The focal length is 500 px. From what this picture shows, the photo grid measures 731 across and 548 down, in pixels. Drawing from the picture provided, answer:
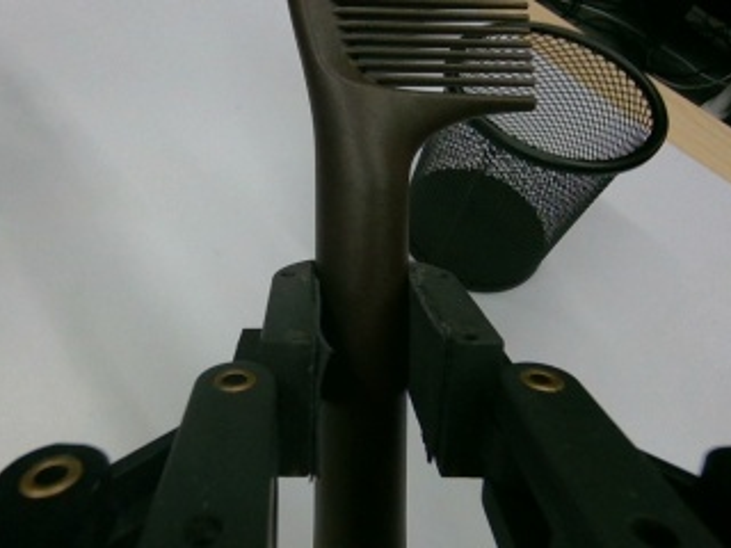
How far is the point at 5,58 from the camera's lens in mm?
296

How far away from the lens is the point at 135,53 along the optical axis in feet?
1.048

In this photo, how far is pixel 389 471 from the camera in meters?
0.088

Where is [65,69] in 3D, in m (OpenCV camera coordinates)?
(-0.193, -0.132, 0.301)

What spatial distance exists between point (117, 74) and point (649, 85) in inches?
11.64

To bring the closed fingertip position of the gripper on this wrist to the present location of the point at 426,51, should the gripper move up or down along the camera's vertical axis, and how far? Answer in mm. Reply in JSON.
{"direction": "up", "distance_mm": 45}

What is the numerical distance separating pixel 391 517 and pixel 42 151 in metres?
0.280

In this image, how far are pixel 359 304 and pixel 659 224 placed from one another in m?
0.291

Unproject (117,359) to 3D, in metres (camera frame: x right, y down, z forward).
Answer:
(-0.111, 0.038, 0.212)

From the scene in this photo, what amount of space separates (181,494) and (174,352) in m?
0.184

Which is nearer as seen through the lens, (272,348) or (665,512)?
(665,512)

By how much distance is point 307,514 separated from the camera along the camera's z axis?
194 millimetres

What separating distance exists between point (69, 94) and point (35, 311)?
15.2cm

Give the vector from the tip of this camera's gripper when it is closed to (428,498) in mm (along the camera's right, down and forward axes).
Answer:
(27, 86, 94)

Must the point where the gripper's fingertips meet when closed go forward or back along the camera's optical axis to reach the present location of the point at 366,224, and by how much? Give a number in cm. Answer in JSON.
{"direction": "back", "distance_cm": 2.8}

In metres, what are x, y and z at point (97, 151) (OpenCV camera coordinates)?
(-0.154, -0.070, 0.271)

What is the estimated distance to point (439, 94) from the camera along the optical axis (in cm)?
8.5

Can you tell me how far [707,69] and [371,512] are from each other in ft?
6.565

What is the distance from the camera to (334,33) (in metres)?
0.084

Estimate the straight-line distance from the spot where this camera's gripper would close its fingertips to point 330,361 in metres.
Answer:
0.025

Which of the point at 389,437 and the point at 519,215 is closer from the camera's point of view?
the point at 389,437

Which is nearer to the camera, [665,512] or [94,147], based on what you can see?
[665,512]

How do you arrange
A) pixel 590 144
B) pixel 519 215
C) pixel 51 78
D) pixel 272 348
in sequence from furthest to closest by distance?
pixel 51 78, pixel 590 144, pixel 519 215, pixel 272 348

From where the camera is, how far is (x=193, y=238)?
0.251 m

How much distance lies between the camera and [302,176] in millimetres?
287

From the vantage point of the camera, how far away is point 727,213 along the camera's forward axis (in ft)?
1.086

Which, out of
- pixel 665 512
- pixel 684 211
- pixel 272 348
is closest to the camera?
pixel 665 512
